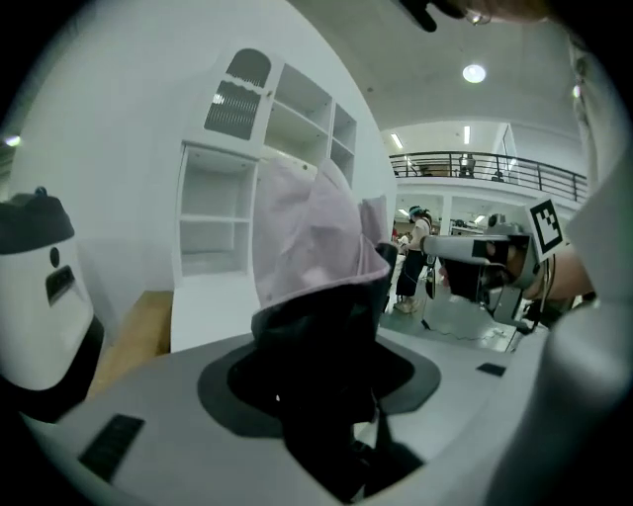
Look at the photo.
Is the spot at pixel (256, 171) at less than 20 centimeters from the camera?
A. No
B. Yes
A
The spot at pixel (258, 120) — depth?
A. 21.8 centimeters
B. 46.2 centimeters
B
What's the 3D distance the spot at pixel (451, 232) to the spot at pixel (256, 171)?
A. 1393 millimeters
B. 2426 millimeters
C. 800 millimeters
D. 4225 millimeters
D
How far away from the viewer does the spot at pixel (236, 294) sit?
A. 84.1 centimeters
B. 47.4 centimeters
B
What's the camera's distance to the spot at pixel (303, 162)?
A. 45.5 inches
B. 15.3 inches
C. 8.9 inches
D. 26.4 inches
D
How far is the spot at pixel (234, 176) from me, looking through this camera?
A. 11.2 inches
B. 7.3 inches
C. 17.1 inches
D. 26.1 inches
D
